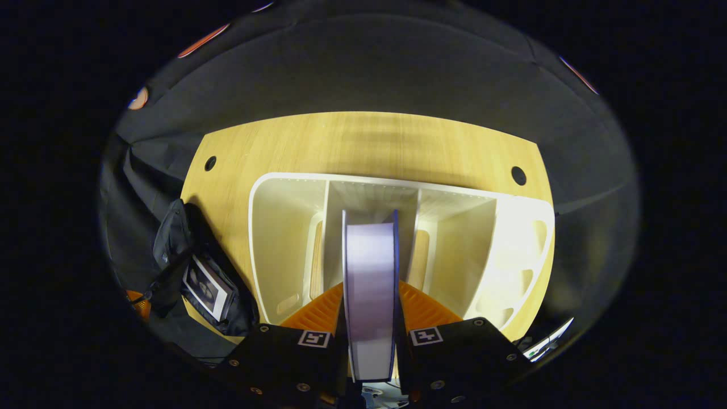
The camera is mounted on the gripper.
Question: Tell me the distance from the viewpoint to the spot at pixel [279, 230].
Answer: 23.3 cm

Question: What distance is the bookshelf @ [272, 238] from the camera at?
Answer: 22.0 cm

Question: What is the distance between the bookshelf @ [272, 238] and the spot at pixel [279, 230], measured point to point?
Answer: 1.8 cm

Question: Which has the larger distance to the camera, the spot at pixel [503, 189] or the spot at pixel [340, 336]?
Answer: the spot at pixel [503, 189]

Question: Which of the spot at pixel [261, 197] and the spot at pixel [299, 280] is the camera farther from?
Answer: the spot at pixel [299, 280]

Question: What distance separates the spot at pixel [297, 96] from the camera?
Answer: 29.3 cm

Question: How much distance lies between the spot at pixel [299, 280] and the spot at pixel [503, 189], point to point?
Answer: 48.3 cm

